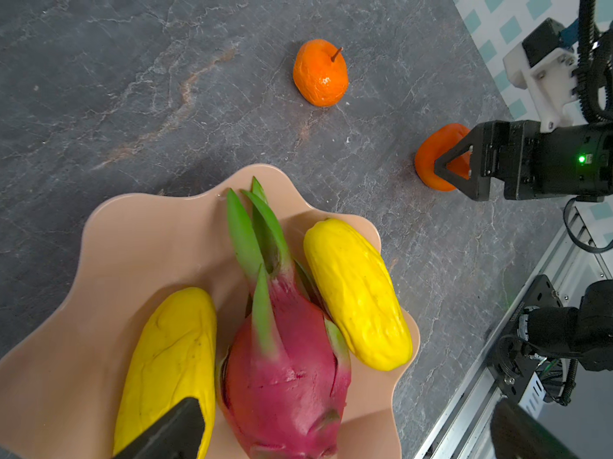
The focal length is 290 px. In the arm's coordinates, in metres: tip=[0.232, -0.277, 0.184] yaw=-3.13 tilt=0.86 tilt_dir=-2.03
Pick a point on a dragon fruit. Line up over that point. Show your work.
Dragon fruit: pixel (284, 373)
Going straight down, the gripper lands at: (268, 383)
Offset right in the picture ≈ 0.008 m
Offset up in the picture ≈ 0.005 m
Picture right, in the arm's axes = (cos(yaw), sin(yaw)) = (cos(-3.13), sin(-3.13)) = (-1.000, -0.012)
Picture up, in the arm's axes = (-sin(yaw), cos(yaw)) = (0.012, -1.000)
Move = offset right · picture right + offset up · picture up = 0.008 · (-1.000, -0.012) + 0.005 · (0.012, -1.000) = (-0.008, -0.005) m
Goal = tip + move = (0.232, -0.277) + (-0.008, -0.005) = (0.224, -0.282) m
Length of the move = √((-0.008)² + (-0.005)²) = 0.009 m
Lined up before moving (within 0.02 m)? 0.009 < 0.02, so yes
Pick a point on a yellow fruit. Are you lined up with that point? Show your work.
Yellow fruit: pixel (169, 359)
Going straight down, the gripper lands at: (268, 383)
Offset right in the picture ≈ -0.053 m
Offset up in the picture ≈ 0.013 m
Picture right, in the arm's axes = (cos(yaw), sin(yaw)) = (cos(-3.13), sin(-3.13)) = (-1.000, -0.012)
Picture up, in the arm's axes = (-sin(yaw), cos(yaw)) = (0.012, -1.000)
Move = offset right · picture right + offset up · picture up = -0.053 · (-1.000, -0.012) + 0.013 · (0.012, -1.000) = (0.053, -0.012) m
Goal = tip + move = (0.232, -0.277) + (0.053, -0.012) = (0.285, -0.289) m
Length of the move = √(0.053² + (-0.012)²) = 0.054 m
Lined up (within 0.02 m)? 0.054 ≥ 0.02, so no
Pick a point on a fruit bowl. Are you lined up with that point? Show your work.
Fruit bowl: pixel (104, 269)
Going straight down, the gripper lands at: (268, 383)
Offset right in the picture ≈ -0.093 m
Offset up in the picture ≈ 0.061 m
Picture right, in the arm's axes = (cos(yaw), sin(yaw)) = (cos(-3.13), sin(-3.13)) = (-1.000, -0.012)
Picture up, in the arm's axes = (-sin(yaw), cos(yaw)) = (0.012, -1.000)
Move = offset right · picture right + offset up · picture up = -0.093 · (-1.000, -0.012) + 0.061 · (0.012, -1.000) = (0.094, -0.060) m
Goal = tip + move = (0.232, -0.277) + (0.094, -0.060) = (0.326, -0.337) m
Length of the move = √(0.094² + (-0.060)²) = 0.112 m
Lined up (within 0.02 m)? 0.112 ≥ 0.02, so no
